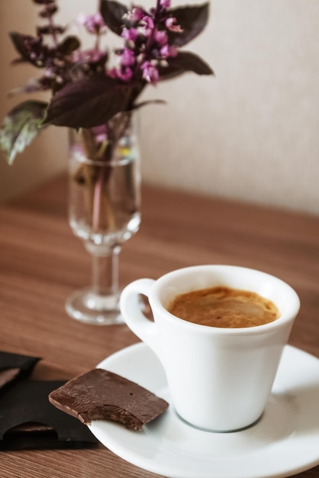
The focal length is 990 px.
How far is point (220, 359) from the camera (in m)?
0.43
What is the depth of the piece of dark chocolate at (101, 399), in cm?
43.6
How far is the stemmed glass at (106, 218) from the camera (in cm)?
55.2
